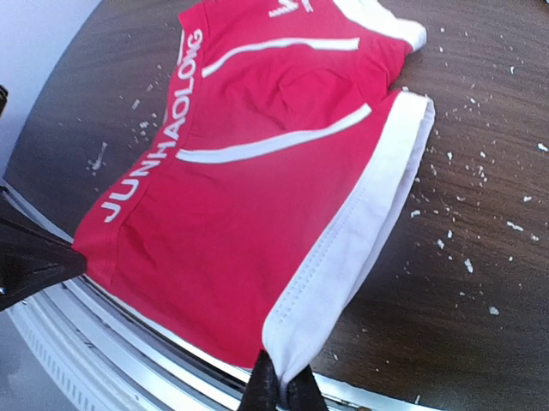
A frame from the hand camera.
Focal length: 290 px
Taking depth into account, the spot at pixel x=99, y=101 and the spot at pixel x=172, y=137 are 0.178 m apart.
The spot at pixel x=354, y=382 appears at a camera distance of 0.146 m.
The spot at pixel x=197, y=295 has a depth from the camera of 0.143 m.
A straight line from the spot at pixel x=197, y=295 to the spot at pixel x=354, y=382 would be 0.104 m long.
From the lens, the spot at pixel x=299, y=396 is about 0.062 m away.
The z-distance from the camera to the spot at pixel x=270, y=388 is 0.066 m.
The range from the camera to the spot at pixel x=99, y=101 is 0.302 m.
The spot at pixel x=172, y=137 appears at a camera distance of 0.220 m.
